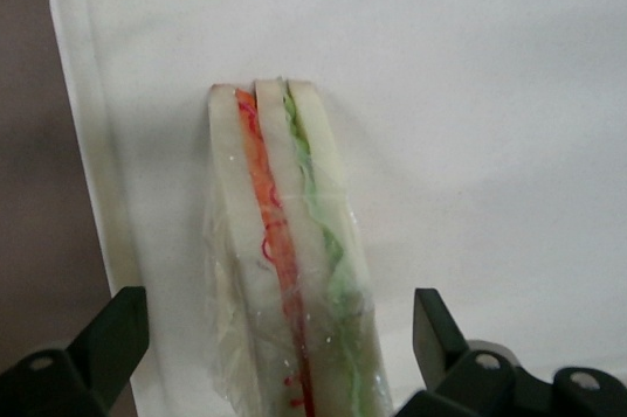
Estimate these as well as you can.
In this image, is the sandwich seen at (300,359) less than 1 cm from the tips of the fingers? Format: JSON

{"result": false}

